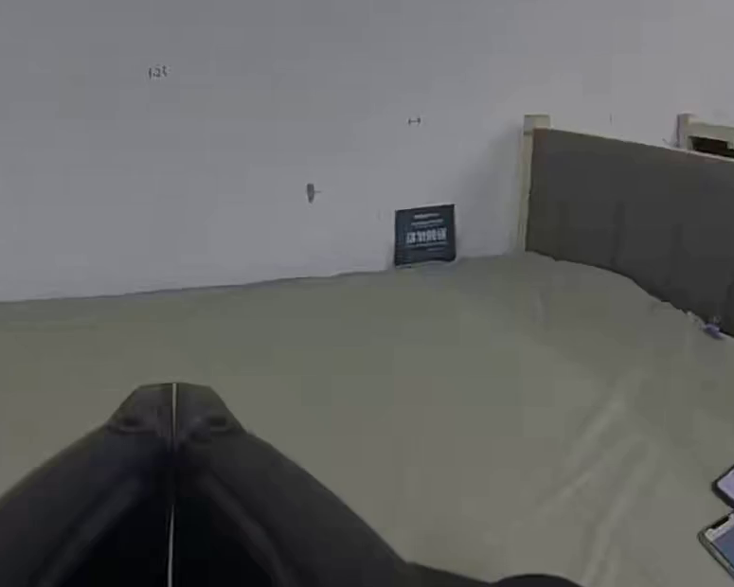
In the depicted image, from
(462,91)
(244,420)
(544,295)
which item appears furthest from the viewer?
(462,91)

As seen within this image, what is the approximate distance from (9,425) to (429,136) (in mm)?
1101

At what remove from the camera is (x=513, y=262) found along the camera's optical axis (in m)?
1.32

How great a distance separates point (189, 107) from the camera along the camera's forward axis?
40.61 inches

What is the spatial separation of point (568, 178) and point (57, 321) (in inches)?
45.81

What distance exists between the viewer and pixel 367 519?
0.56 metres

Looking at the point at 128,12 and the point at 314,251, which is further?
the point at 314,251

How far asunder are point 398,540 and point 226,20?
999 mm

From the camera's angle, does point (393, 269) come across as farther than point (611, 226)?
Yes

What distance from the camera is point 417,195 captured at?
1345mm

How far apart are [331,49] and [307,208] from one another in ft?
1.21

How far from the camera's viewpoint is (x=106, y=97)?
947 millimetres

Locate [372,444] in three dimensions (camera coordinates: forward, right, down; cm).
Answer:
(67.9, 1.5, 19.0)

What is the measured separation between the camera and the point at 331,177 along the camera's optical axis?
1.23m

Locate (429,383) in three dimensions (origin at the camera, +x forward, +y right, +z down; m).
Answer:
(0.818, 0.097, 0.135)

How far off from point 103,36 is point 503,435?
1.01 metres

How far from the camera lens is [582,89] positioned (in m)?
1.49

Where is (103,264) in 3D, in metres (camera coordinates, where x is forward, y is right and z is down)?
(1.067, -0.563, -0.049)

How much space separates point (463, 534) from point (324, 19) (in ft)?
3.37

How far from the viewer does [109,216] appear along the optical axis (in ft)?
3.40

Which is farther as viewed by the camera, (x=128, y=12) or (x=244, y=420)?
(x=128, y=12)

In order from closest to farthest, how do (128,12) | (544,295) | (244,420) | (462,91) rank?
(244,420) → (128,12) → (544,295) → (462,91)

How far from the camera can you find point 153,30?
94.0 centimetres
